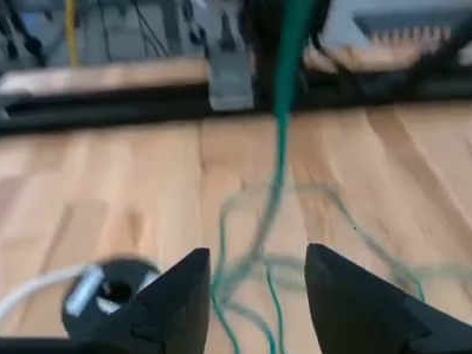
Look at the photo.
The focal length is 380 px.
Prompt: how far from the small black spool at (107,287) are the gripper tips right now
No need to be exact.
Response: about 18 cm

